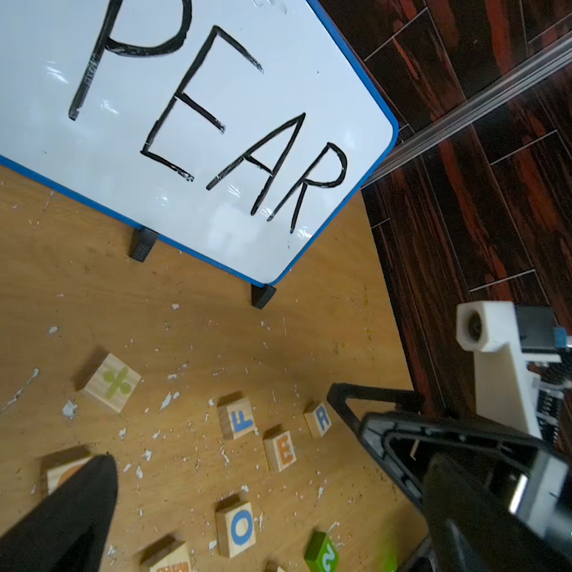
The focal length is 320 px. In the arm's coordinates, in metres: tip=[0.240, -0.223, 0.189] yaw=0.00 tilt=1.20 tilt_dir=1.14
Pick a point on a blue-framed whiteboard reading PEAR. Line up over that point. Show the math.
Blue-framed whiteboard reading PEAR: at (202, 116)
Going straight down, the gripper lands at: (48, 481)
Gap right in the picture: about 0.003 m
Gap up in the picture: about 0.236 m
Picture right, in the arm's axes = (cos(yaw), sin(yaw)) = (cos(0.00), sin(0.00)) = (1.000, 0.000)
Picture up, in the arm's axes = (-sin(yaw), cos(yaw)) = (0.000, 1.000)
Move = gap right * picture right + gap up * picture up = 0.003 * (1.000, 0.000) + 0.236 * (0.000, 1.000) = (0.003, 0.236) m
Target = tip + move = (0.240, -0.223) + (0.003, 0.236) = (0.243, 0.013) m
Length of the move = sqrt(0.003^2 + 0.236^2) = 0.236 m
Lined up before moving (within 0.02 m)? 0.236 >= 0.02, so no
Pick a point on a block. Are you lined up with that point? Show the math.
Block: at (110, 386)
Going straight down, the gripper lands at: (48, 481)
Gap right in the picture: about 0.021 m
Gap up in the picture: about 0.057 m
Picture right, in the arm's axes = (cos(yaw), sin(yaw)) = (cos(0.00), sin(0.00)) = (1.000, 0.000)
Picture up, in the arm's axes = (-sin(yaw), cos(yaw)) = (0.000, 1.000)
Move = gap right * picture right + gap up * picture up = 0.021 * (1.000, 0.000) + 0.057 * (0.000, 1.000) = (0.021, 0.057) m
Target = tip + move = (0.240, -0.223) + (0.021, 0.057) = (0.261, -0.166) m
Length of the move = sqrt(0.021^2 + 0.057^2) = 0.061 m
Lined up (within 0.02 m)? 0.061 >= 0.02, so no
